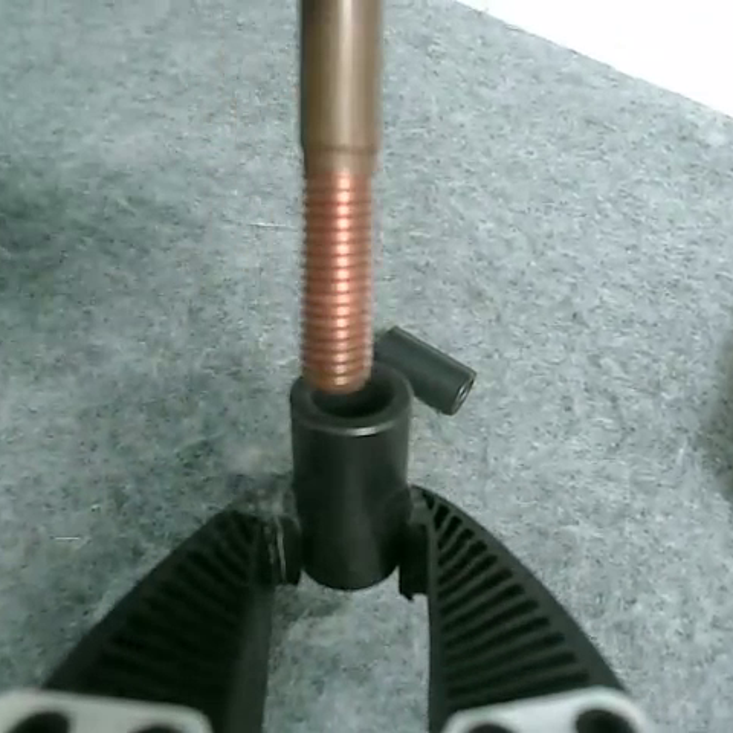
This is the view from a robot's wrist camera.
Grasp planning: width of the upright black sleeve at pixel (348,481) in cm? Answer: 1.8 cm
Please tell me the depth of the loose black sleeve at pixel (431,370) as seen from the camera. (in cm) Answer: 23.5 cm
